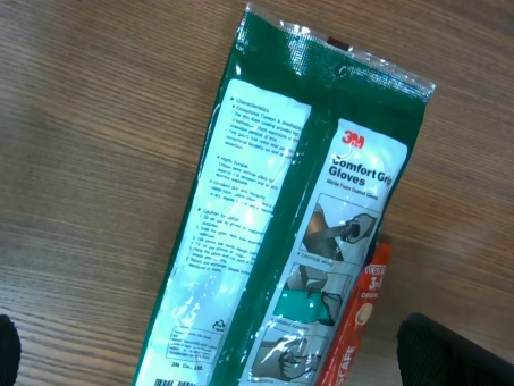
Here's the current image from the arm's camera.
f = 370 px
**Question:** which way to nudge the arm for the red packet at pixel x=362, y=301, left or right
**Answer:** Right

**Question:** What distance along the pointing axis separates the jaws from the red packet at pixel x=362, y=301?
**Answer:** Approximately 0.127 m

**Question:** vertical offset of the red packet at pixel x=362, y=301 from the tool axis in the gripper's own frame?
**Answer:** Down 0.098 m

